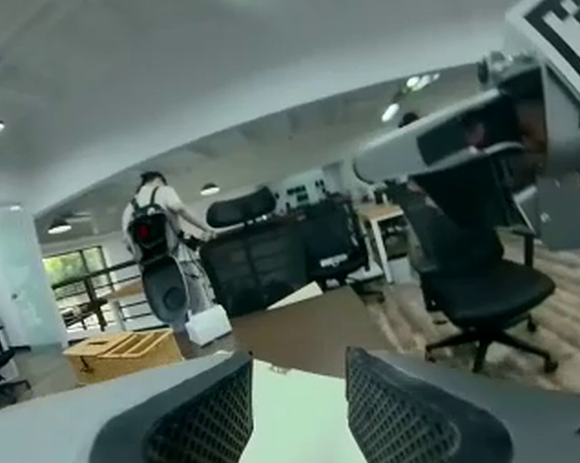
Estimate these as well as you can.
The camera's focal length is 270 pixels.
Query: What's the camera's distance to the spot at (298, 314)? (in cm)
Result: 74.5 cm.
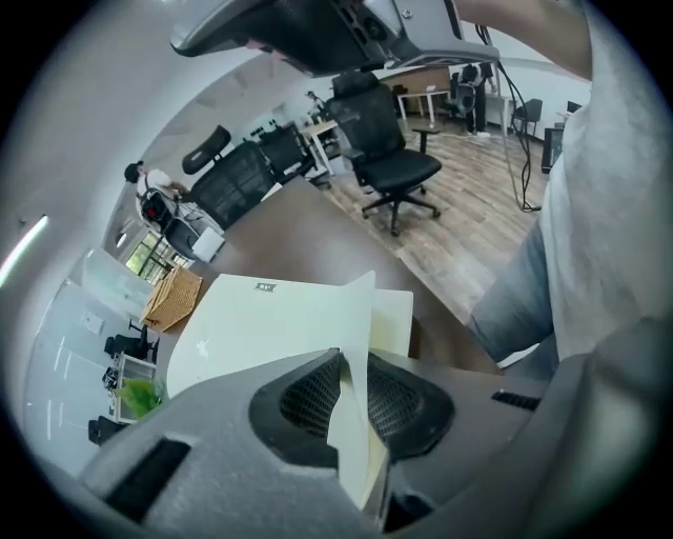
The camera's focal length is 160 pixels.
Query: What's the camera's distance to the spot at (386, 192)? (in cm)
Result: 92.8 cm.
